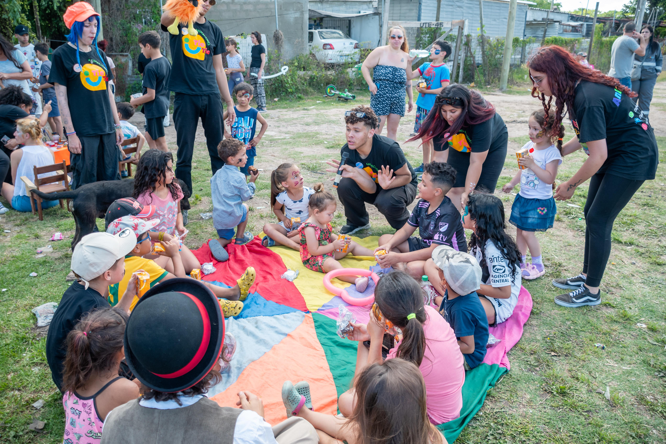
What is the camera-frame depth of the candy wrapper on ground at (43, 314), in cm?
350.2
